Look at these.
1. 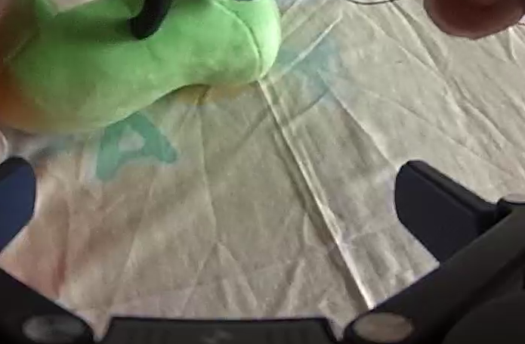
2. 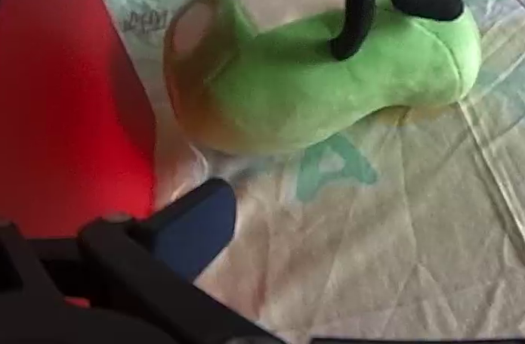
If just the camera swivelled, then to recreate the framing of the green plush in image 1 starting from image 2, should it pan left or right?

right

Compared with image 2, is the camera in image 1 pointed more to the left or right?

right

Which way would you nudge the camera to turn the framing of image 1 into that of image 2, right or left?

left

